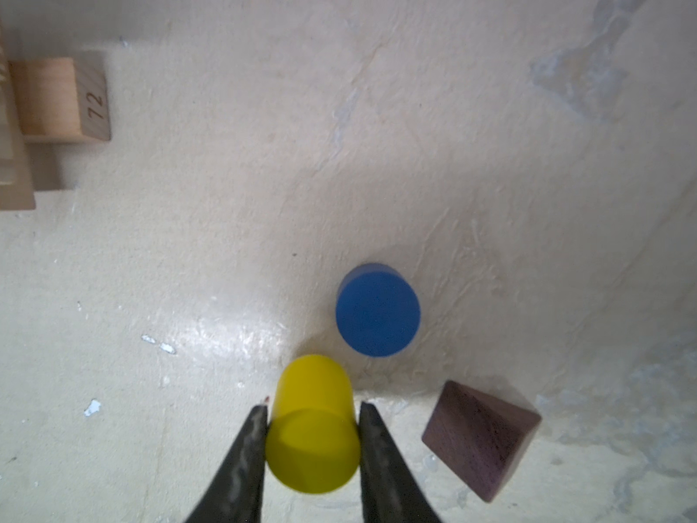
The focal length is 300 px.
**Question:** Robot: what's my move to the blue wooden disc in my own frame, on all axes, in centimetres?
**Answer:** Move the gripper 2.4 cm to the right, 2.4 cm up and 2.4 cm forward.

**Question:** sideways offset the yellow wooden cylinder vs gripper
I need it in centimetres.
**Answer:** I'd say 0.1 cm to the right.

